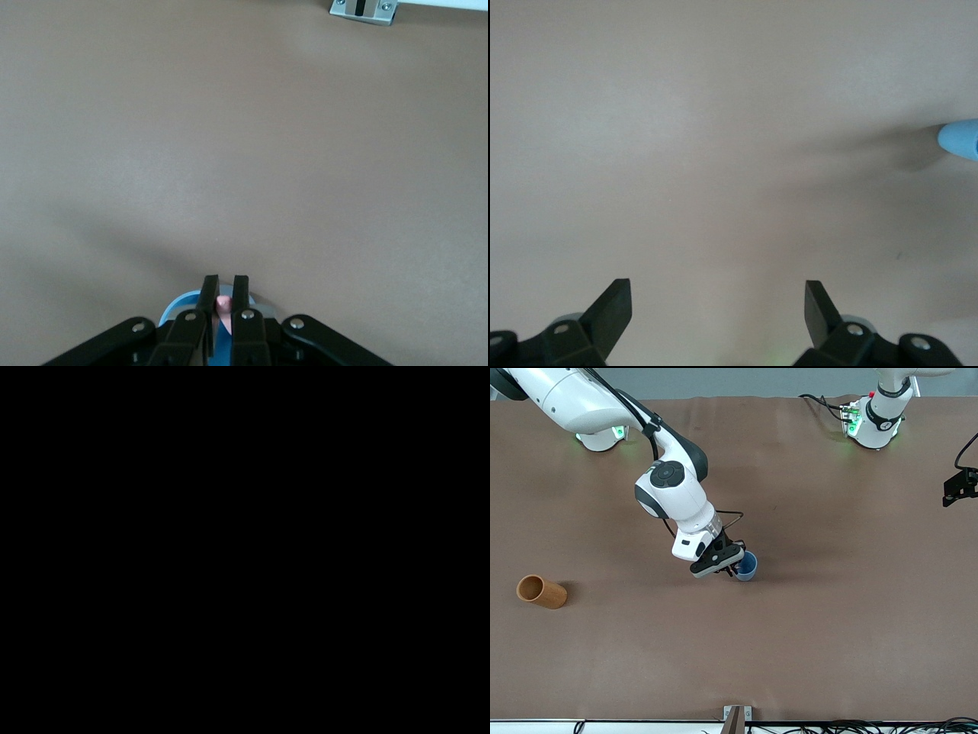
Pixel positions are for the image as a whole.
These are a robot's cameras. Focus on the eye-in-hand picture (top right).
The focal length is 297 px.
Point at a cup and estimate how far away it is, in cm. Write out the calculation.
Pixel: (959, 139)
Opposite edges: (957, 121), (957, 155)
Size in the image = 155 - 121 = 34 px
Actual size: about 6.0 cm
Depth = focal length * actual size / size in the image = 297 * 6.0 / 34 = 52.4 cm
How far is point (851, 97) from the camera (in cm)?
56.4
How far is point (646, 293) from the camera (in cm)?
64.2
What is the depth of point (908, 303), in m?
0.649
